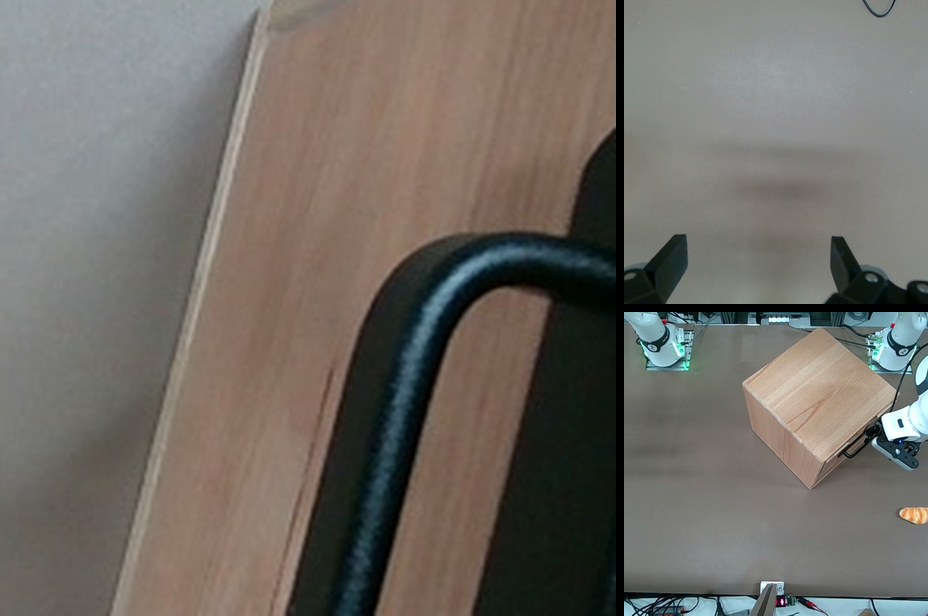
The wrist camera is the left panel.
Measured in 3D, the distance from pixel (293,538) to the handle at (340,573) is 4.5 inches.
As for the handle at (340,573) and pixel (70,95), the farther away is pixel (70,95).
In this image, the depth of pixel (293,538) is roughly 10.3 inches.
